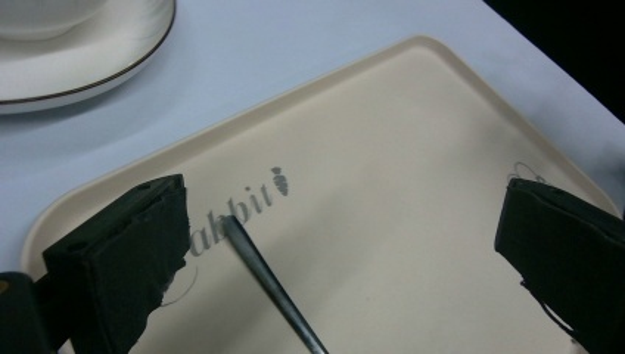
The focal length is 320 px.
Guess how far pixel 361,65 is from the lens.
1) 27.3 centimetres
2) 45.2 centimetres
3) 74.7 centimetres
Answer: 1) 27.3 centimetres
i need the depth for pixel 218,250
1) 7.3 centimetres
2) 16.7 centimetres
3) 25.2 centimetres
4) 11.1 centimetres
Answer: 2) 16.7 centimetres
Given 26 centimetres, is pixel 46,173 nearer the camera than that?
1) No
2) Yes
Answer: 2) Yes
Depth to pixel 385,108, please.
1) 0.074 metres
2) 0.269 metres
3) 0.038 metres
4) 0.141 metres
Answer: 2) 0.269 metres
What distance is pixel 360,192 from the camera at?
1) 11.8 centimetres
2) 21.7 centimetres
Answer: 2) 21.7 centimetres
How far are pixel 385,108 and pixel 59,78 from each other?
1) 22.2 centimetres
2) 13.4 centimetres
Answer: 1) 22.2 centimetres
